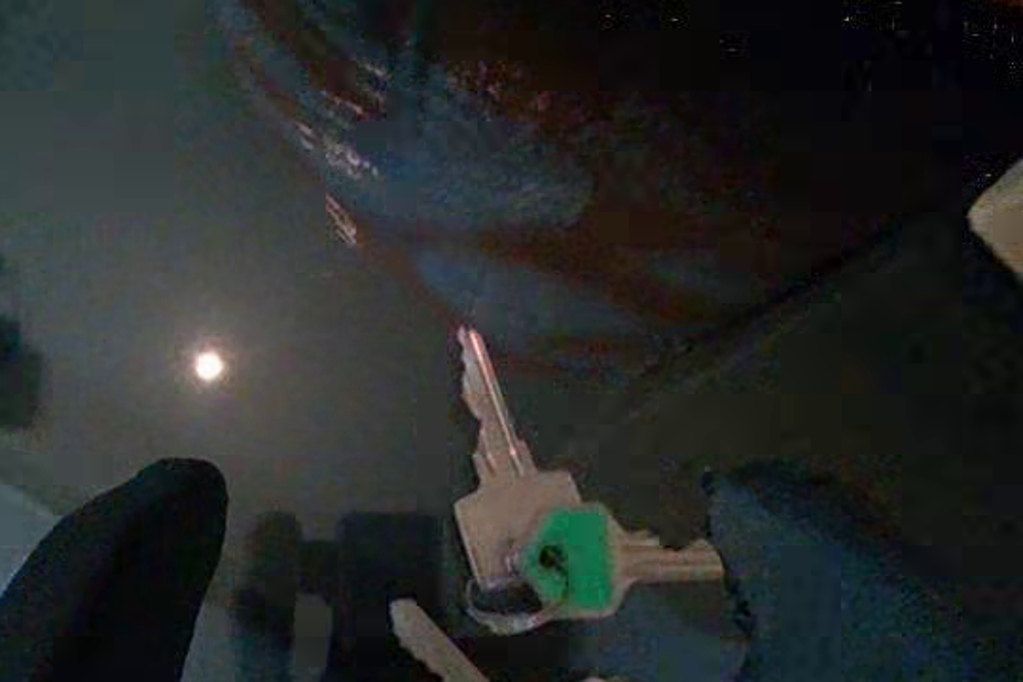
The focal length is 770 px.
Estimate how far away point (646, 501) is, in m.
0.14
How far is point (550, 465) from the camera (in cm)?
14.3
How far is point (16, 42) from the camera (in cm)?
16.1
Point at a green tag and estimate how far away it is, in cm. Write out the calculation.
Location: (571, 556)
Edges: (567, 508), (567, 607)
Size in the image = 607 − 508 = 99 px
Actual size ≈ 1.7 cm
Distance from the camera = focal length × actual size / size in the image = 770 × 1.7 / 99 = 13.2 cm
